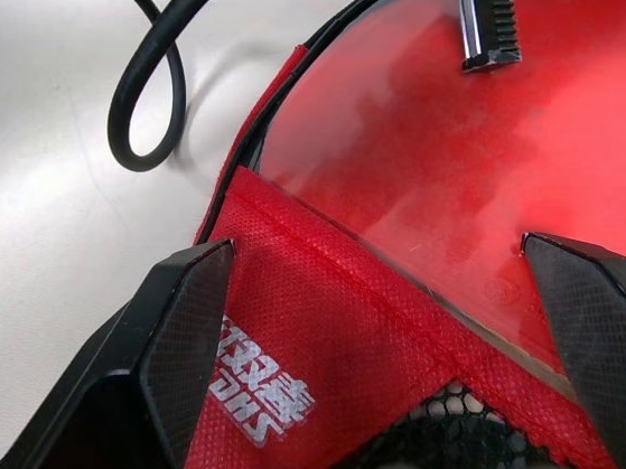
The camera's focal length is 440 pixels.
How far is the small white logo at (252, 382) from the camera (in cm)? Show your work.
Real span ~ 1.6 cm
Edge pixels: (226, 414), (273, 358)
Span in pixels = sqrt((273 - 226)**2 + (414 - 358)**2) = 73 px
Distance from the camera = focal length * real span / span in pixels = 440 * 1.6 / 73 = 9.6 cm
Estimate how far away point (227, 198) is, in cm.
12.7
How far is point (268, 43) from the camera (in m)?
0.173
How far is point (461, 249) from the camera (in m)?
0.109
